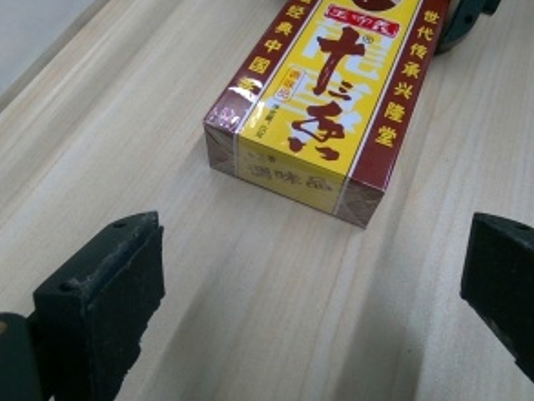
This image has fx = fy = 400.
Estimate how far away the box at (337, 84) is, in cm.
13.4
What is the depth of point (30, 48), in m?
0.155
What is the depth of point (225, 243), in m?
0.129
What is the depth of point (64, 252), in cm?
12.4
